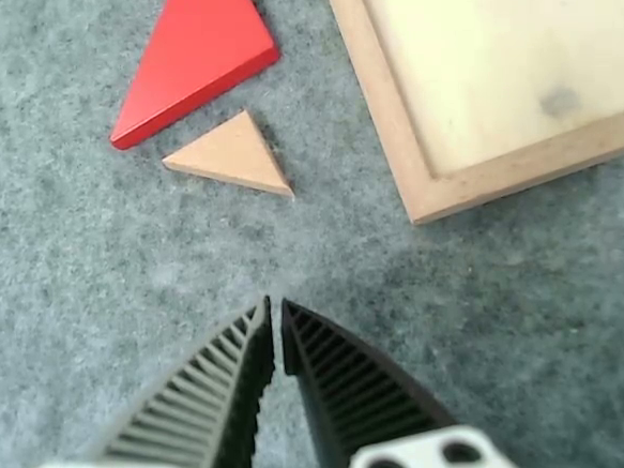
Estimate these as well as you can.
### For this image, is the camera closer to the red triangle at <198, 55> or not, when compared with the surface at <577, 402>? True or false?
False.

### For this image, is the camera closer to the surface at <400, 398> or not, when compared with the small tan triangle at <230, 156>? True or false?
True.

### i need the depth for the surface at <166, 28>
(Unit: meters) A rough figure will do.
0.18 m.

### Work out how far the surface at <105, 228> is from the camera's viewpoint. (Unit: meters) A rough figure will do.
0.18 m.

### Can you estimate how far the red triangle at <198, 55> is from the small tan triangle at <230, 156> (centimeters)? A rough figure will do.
4 cm.

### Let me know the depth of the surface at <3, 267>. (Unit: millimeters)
190 mm.

